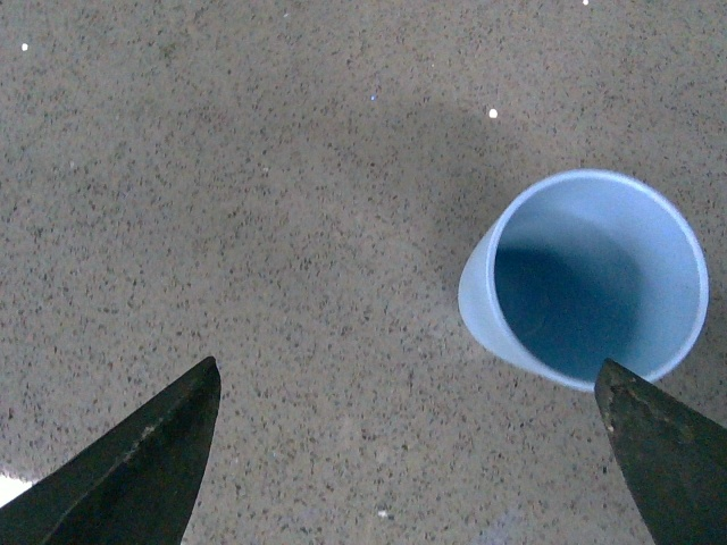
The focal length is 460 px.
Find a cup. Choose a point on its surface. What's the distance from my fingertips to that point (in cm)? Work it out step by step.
Where the fingertips would meet: at (402, 374), depth ≈ 10.2 cm
Cup: at (586, 275), depth ≈ 21.9 cm
Ahead = object depth − fingertip depth = 21.9 − 10.2 = 11.7 cm
Right of the fingertips ≈ 10.0 cm
Down from the fingertips ≈ -2.3 cm
Distance = √(ahead² + right² + down²) = √(11.7² + 10.0² + (-2.3)²) = 15.6 cm
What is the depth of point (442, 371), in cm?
25.1
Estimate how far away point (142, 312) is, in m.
0.253
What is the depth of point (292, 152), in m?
0.273
